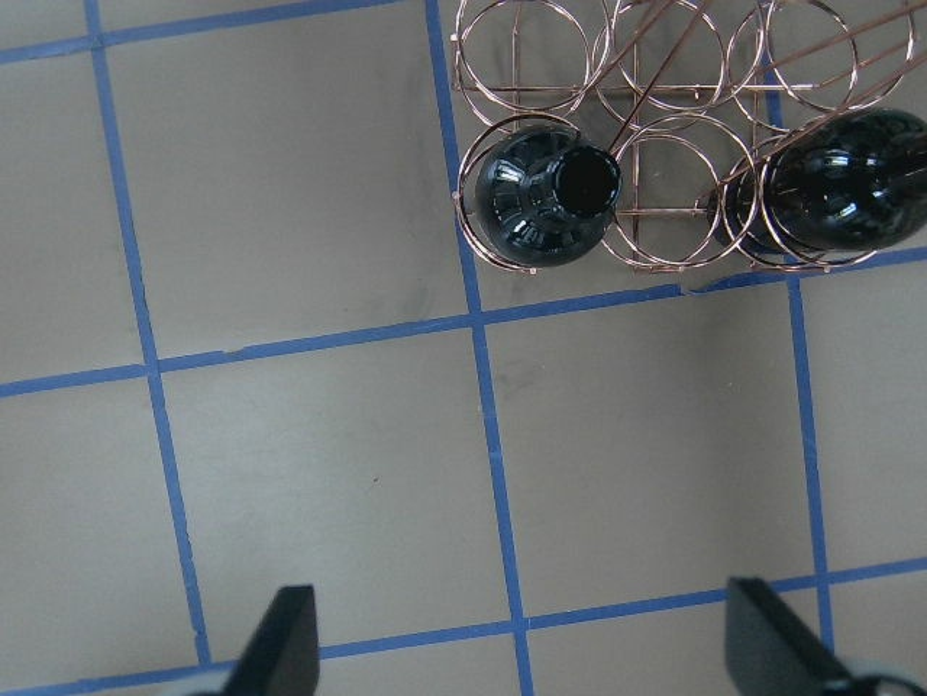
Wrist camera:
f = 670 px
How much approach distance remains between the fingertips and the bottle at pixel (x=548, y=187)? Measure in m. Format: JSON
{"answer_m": 0.130}
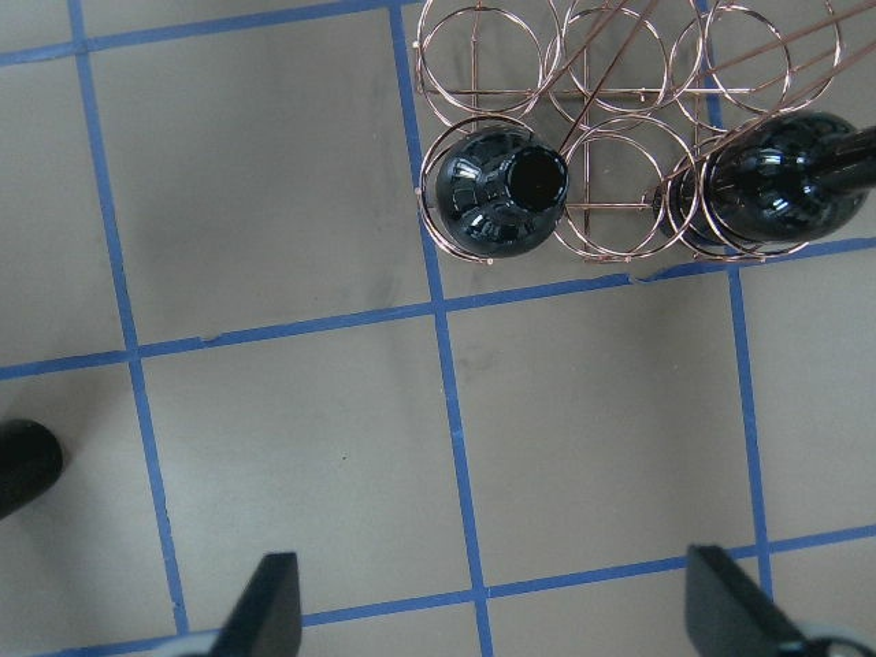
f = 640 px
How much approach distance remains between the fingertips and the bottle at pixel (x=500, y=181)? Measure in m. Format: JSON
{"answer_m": 0.111}
